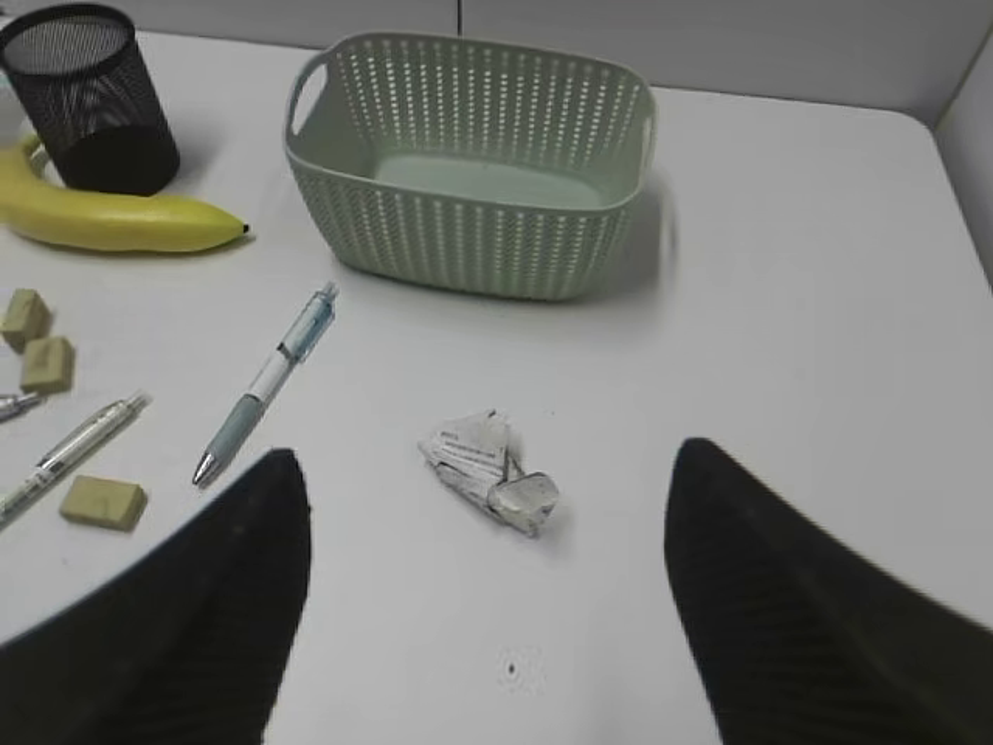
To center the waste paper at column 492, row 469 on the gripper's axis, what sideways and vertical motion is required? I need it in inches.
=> Aligning the claw with the waste paper at column 492, row 469 in gripper coordinates takes 0.1 in to the right and 5.6 in down.
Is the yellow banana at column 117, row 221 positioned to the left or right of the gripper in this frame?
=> The answer is left.
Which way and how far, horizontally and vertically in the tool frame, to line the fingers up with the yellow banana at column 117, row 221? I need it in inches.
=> Move 8.7 in to the left and 2.0 in down.
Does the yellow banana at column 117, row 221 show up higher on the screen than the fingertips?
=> Yes.
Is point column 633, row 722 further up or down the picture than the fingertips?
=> Point column 633, row 722 is further down in the picture.
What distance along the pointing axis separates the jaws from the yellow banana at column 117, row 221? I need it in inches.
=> 14.2 in or so.
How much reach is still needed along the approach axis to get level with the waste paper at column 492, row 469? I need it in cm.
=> About 22.1 cm.
